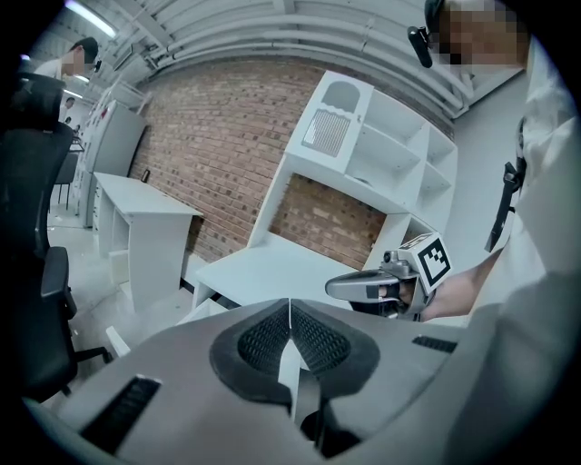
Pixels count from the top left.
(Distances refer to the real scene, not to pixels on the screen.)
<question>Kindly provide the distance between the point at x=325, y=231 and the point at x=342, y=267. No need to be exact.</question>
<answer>11 inches</answer>
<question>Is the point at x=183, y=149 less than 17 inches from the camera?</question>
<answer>no</answer>
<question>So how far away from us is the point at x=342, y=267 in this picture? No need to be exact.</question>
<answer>34 inches</answer>
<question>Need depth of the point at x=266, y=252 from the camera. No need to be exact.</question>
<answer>29 inches</answer>
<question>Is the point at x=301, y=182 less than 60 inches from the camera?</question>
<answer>yes</answer>
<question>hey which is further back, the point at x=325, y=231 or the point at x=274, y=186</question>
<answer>the point at x=325, y=231</answer>
